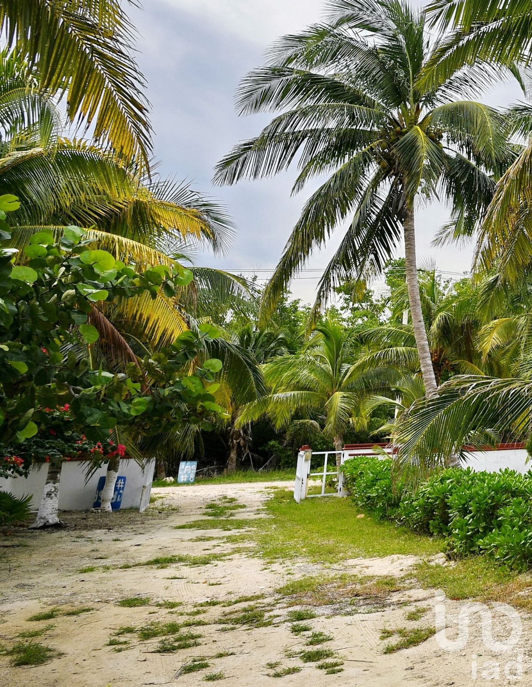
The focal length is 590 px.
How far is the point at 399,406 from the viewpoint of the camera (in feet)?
48.5

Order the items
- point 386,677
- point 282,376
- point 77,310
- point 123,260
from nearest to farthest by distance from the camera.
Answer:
point 77,310
point 386,677
point 123,260
point 282,376

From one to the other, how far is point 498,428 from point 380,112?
6.53m

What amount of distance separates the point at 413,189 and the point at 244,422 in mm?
10443

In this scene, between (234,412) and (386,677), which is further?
(234,412)

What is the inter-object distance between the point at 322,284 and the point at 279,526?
14.8 feet

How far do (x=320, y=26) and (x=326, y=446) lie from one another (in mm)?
20727

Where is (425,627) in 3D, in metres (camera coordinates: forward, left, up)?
(4.36, -1.17, -2.09)

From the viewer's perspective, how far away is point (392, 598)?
17.5ft

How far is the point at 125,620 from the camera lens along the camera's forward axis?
5.21 m

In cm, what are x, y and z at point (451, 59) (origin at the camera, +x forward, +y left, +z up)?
(647, -203, 310)

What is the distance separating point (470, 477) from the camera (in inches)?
297

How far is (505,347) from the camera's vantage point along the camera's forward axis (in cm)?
1470

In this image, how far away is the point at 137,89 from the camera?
4.18m

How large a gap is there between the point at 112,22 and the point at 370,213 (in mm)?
7316

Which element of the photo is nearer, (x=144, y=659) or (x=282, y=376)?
(x=144, y=659)

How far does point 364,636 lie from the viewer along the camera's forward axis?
4.38m

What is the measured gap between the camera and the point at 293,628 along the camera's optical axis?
4.72m

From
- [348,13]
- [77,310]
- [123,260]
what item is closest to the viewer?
[77,310]

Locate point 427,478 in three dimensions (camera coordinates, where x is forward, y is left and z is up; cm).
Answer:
(596, -163, -135)

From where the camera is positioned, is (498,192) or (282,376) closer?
(498,192)

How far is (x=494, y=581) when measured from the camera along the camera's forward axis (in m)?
5.30

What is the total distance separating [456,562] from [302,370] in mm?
10746
